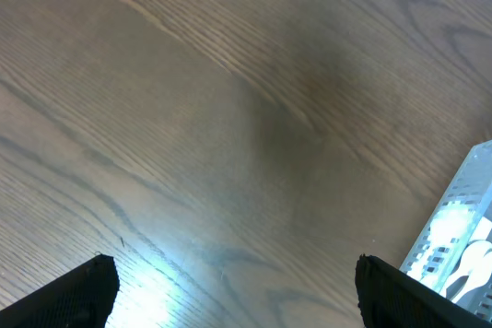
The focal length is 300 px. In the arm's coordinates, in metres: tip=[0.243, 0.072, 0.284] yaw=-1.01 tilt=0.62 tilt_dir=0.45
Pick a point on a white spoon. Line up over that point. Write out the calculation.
White spoon: pixel (480, 275)
Spot straight below the gripper: (214, 228)
Error right in the picture ≈ 0.341 m
Error up in the picture ≈ -0.059 m
Picture right, in the arm's axes = (cos(yaw), sin(yaw)) = (cos(-1.01), sin(-1.01)) = (0.532, -0.847)
Picture up, in the arm's axes = (-sin(yaw), cos(yaw)) = (0.847, 0.532)
Move = error right · picture right + error up · picture up = 0.341 · (0.532, -0.847) + (-0.059) · (0.847, 0.532) = (0.131, -0.320) m
Goal = tip + move = (0.243, 0.072) + (0.131, -0.320) = (0.374, -0.248) m
Distance to move = √(0.131² + (-0.320)²) = 0.346 m
Lined up before the move (within 0.02 m)? 0.346 ≥ 0.02, so no
